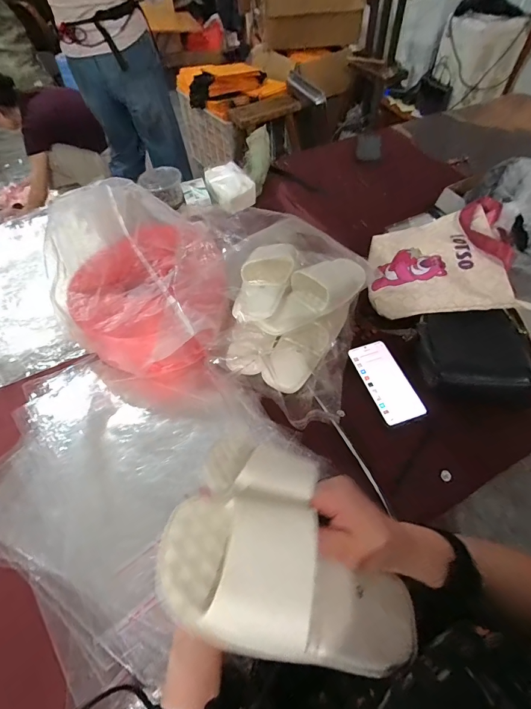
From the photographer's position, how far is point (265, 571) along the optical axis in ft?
0.878

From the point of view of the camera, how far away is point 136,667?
1.345 feet

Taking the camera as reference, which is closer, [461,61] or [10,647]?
[10,647]

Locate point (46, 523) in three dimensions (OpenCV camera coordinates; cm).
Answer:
(-31.2, 24.1, 50.0)

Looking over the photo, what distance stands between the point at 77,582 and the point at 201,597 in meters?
0.296

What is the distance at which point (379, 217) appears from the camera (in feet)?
3.788

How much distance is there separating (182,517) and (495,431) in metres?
0.511

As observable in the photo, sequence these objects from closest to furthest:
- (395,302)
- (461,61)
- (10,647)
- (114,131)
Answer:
1. (10,647)
2. (395,302)
3. (114,131)
4. (461,61)

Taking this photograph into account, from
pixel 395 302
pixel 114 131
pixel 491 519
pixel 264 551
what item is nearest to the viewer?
pixel 264 551

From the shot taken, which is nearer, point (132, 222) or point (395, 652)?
point (395, 652)

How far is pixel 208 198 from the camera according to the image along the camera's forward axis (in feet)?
3.217

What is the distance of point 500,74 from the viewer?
6.574ft

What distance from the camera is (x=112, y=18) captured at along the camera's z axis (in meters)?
1.257

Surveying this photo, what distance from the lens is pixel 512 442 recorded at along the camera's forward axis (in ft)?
1.817

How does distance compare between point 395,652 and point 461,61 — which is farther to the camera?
point 461,61

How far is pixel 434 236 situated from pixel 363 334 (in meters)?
0.254

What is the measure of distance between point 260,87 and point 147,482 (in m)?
2.724

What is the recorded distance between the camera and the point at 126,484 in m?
0.535

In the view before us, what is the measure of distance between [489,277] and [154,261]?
609mm

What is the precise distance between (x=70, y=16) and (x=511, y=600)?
6.670 ft

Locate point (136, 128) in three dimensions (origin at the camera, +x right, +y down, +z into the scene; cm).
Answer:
(-59.9, -105.3, 163.3)

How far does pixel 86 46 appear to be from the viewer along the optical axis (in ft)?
4.365

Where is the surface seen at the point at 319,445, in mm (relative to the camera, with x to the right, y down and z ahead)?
(85, 144, 553)
